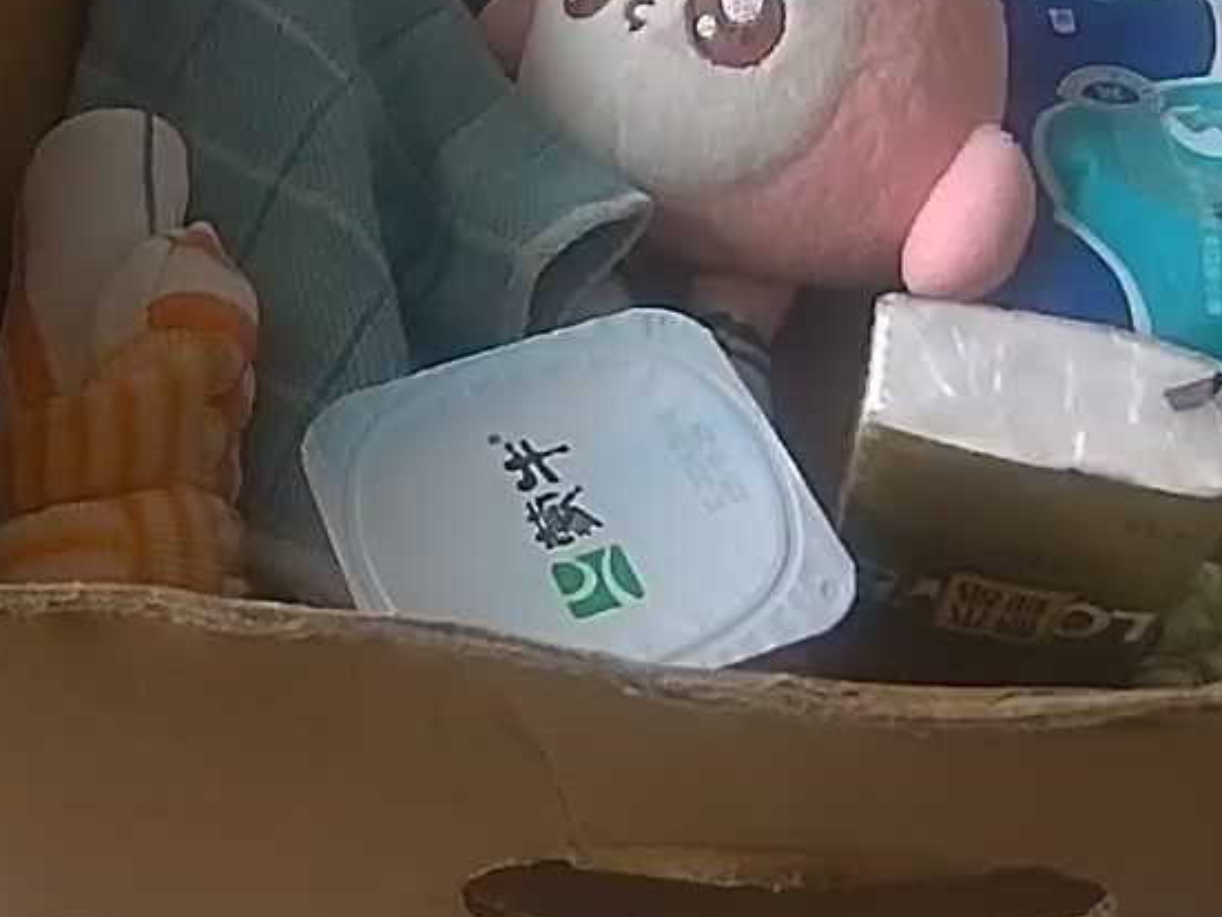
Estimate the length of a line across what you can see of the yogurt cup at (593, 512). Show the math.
Actual size ≈ 6.4 cm
Endpoints: (346, 585), (788, 456)
Apparent size = √((788 − 346)² + (585 − 456)²) = 460 px
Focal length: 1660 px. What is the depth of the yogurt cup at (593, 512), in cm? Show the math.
Distance from the camera = focal length × actual size / apparent size = 1660 × 6.4 / 460 = 23.1 cm
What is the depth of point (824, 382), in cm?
30.1
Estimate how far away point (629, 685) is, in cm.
15.4
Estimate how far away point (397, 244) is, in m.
0.289
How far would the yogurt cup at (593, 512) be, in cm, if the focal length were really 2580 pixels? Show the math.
Distance from the camera = focal length × actual size / apparent size = 2580 × 6.4 / 460 = 35.9 cm
